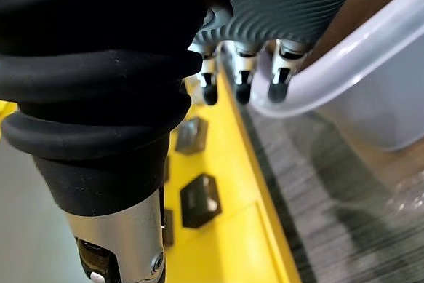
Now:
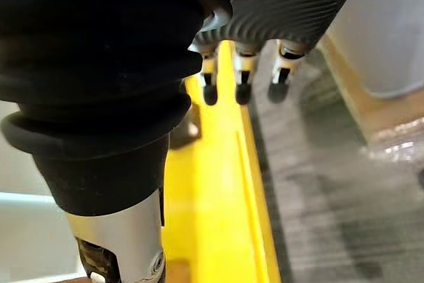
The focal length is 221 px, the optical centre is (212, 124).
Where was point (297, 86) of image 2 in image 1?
[305, 142]
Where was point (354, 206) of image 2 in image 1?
[399, 268]
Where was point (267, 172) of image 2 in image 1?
[296, 237]
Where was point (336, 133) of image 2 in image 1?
[357, 186]
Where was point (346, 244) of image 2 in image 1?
out of view
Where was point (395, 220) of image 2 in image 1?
out of view
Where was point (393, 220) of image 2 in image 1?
out of view
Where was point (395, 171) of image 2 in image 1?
out of view
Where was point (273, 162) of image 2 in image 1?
[300, 225]
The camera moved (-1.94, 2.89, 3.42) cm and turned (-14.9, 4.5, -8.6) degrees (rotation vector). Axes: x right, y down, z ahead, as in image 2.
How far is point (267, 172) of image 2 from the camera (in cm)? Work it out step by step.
Same point in image 1: (296, 237)
Lens distortion: small
With the camera's turn undone = (296, 237) rotated by (14.9, -4.5, 8.6) degrees = (258, 179)
Parallax in x = 258 - 267 = -9 px, too small to triangulate
Estimated depth: about 64.9 cm
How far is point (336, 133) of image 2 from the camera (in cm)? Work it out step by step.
Same point in image 1: (357, 186)
Lens distortion: small
With the camera's turn undone = (357, 186) rotated by (14.9, -4.5, 8.6) degrees = (322, 143)
Parallax in x = 322 - 336 = -14 px
Pixels from centre = 322 - 212 = 110 px
Depth = (focal length * move right - pixels from centre * move ahead) / parallax = (221 * (-1.94) - 110 * 3.42) / (-14) = (-428.74 - 376.2) / (-14) = -804.94 / (-14) = 57.5 cm
